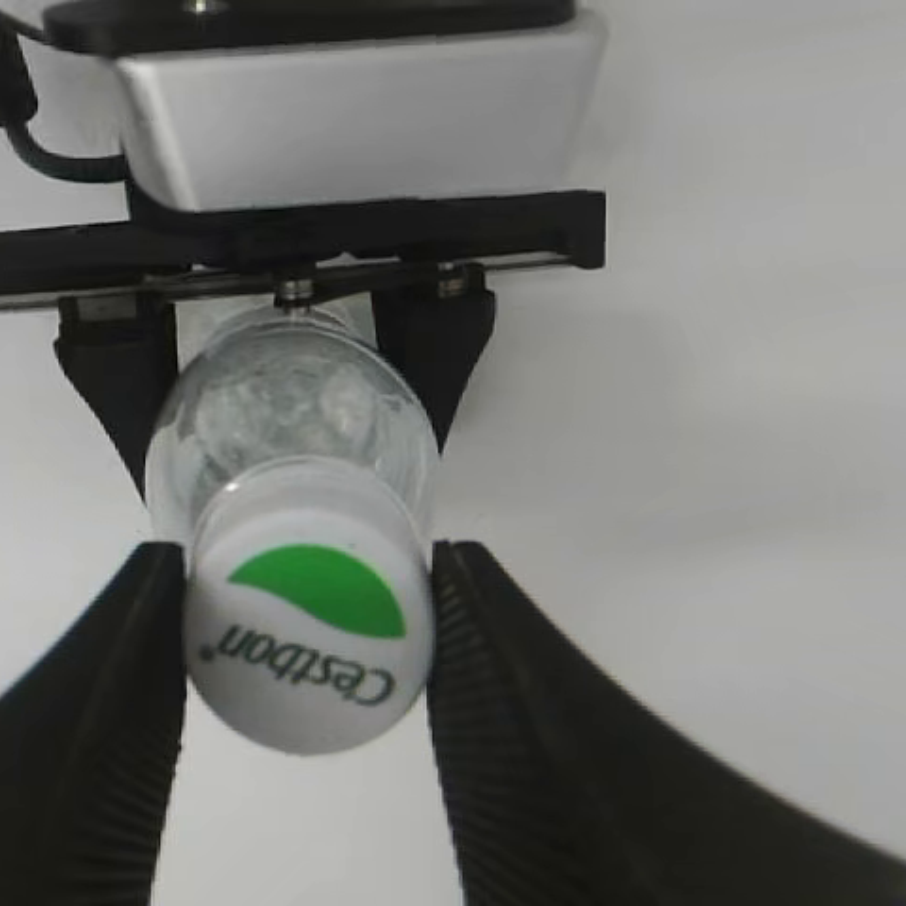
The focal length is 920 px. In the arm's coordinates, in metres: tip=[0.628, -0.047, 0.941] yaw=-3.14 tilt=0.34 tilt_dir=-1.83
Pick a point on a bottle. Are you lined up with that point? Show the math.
Bottle: pixel (291, 646)
Going straight down, the gripper lands at: (310, 612)
Error right in the picture ≈ -0.004 m
Error up in the picture ≈ 0.003 m
Picture right, in the arm's axes = (cos(yaw), sin(yaw)) = (cos(-3.14), sin(-3.14)) = (-1.000, -0.002)
Picture up, in the arm's axes = (-sin(yaw), cos(yaw)) = (0.002, -1.000)
Move = error right * picture right + error up * picture up = -0.004 * (-1.000, -0.002) + 0.003 * (0.002, -1.000) = (0.004, -0.003) m
Goal = tip + move = (0.628, -0.047) + (0.004, -0.003) = (0.632, -0.050) m
Length of the move = sqrt(0.004^2 + (-0.003)^2) = 0.005 m
Lined up (within 0.02 m)? 0.005 < 0.02, so yes
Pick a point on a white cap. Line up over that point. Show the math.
White cap: pixel (308, 608)
Going straight down, the gripper lands at: (310, 612)
Error right in the picture ≈ -0.002 m
Error up in the picture ≈ 0.007 m
Picture right, in the arm's axes = (cos(yaw), sin(yaw)) = (cos(-3.14), sin(-3.14)) = (-1.000, -0.002)
Picture up, in the arm's axes = (-sin(yaw), cos(yaw)) = (0.002, -1.000)
Move = error right * picture right + error up * picture up = -0.002 * (-1.000, -0.002) + 0.007 * (0.002, -1.000) = (0.002, -0.007) m
Goal = tip + move = (0.628, -0.047) + (0.002, -0.007) = (0.630, -0.054) m
Length of the move = sqrt(0.002^2 + (-0.007)^2) = 0.007 m
Lined up before moving (within 0.02 m)? 0.007 < 0.02, so yes
